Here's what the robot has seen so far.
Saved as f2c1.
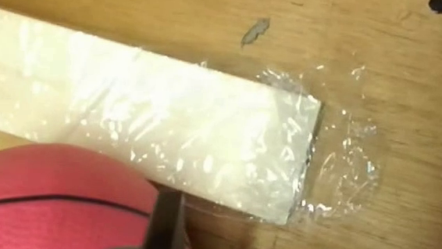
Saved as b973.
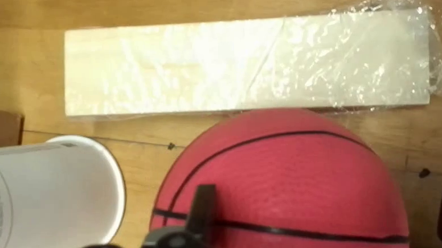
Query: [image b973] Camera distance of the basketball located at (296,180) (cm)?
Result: 15.1 cm.
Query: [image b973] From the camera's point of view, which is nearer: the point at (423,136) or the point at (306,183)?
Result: Closer: the point at (306,183)
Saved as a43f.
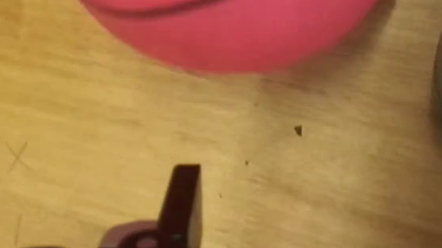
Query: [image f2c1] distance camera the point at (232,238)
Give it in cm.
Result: Its depth is about 25.3 cm.
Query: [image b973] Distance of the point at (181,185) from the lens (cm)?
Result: Looks like 16.5 cm.
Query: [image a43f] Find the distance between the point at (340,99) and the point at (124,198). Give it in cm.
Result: ~11.3 cm
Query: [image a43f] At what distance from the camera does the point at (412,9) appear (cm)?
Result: It's about 23.1 cm away.
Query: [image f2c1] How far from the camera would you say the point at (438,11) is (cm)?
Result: 22.0 cm or so.
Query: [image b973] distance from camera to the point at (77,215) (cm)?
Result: Approximately 25.6 cm.
